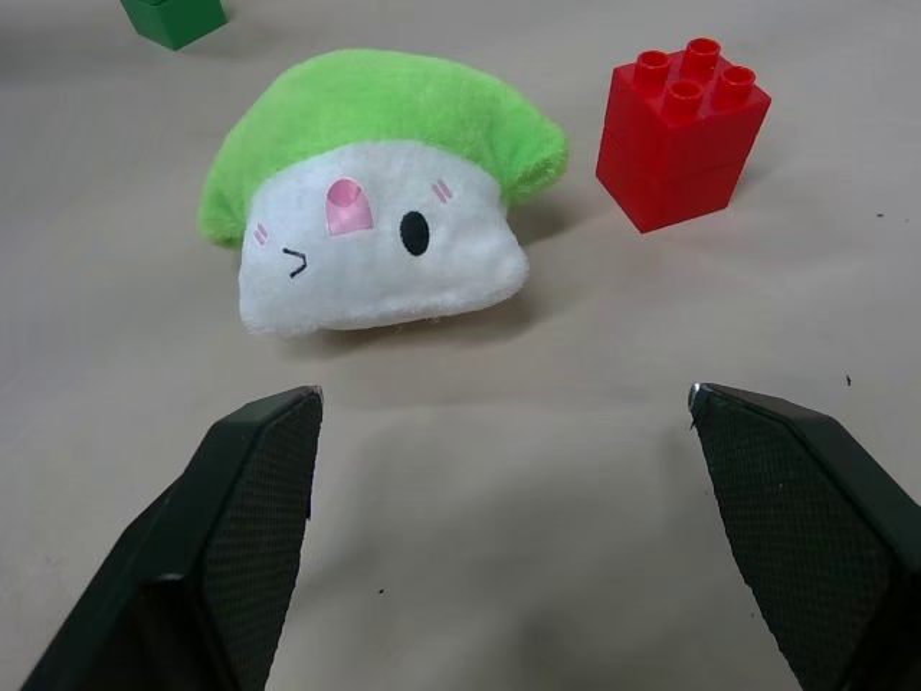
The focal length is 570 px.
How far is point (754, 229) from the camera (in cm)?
17.3
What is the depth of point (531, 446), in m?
0.13
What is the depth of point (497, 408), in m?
0.14
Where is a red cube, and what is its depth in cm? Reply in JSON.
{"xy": [681, 130], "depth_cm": 15.1}
